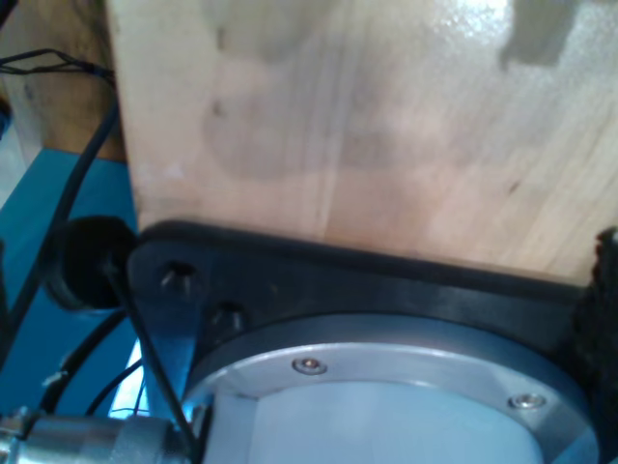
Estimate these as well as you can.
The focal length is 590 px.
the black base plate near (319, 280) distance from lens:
138 millimetres
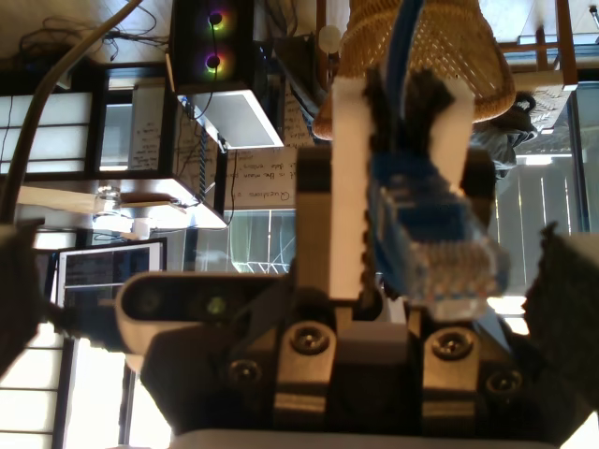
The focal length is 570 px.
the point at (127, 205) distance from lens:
1926 millimetres
